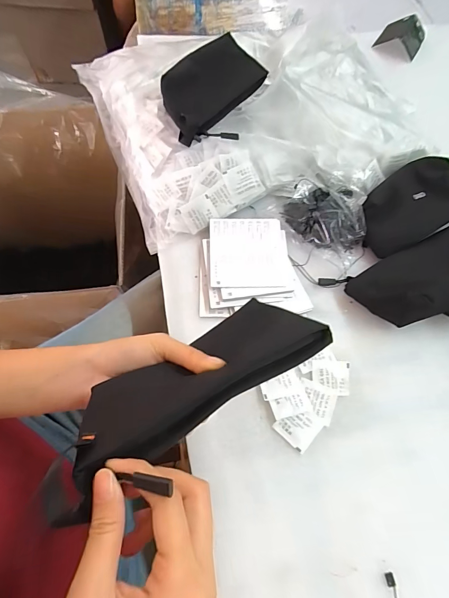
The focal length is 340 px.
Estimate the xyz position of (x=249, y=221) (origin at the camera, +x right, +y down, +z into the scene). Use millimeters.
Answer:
(33, -104, 457)

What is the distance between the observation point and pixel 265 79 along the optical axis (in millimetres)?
541

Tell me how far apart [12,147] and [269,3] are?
2.288ft

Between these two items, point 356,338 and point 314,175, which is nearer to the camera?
point 356,338

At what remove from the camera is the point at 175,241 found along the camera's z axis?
46.1cm

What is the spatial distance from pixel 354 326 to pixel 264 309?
178 mm

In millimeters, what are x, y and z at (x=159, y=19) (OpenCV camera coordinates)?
(-136, -582, 709)

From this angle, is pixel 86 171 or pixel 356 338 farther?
pixel 86 171

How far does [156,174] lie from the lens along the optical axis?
0.46 metres

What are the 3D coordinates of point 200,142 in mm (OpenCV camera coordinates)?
(-31, -204, 444)

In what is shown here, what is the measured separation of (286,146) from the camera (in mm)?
464

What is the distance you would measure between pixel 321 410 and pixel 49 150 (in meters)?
0.87

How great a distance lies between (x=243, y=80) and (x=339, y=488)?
1.735ft

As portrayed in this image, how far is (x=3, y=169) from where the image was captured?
0.84m

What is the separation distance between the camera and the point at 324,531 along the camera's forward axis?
0.33 meters

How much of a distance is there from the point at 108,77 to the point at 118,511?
1.992 ft

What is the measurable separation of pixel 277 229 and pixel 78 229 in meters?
0.85

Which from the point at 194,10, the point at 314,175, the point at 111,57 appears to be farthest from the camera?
the point at 194,10

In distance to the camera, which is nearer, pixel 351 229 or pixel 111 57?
pixel 351 229

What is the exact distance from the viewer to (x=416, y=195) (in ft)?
1.55

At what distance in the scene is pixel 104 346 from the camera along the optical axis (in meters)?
0.28

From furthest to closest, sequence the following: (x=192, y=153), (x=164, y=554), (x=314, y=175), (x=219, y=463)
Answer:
1. (x=314, y=175)
2. (x=192, y=153)
3. (x=219, y=463)
4. (x=164, y=554)

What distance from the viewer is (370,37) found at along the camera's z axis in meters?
0.74
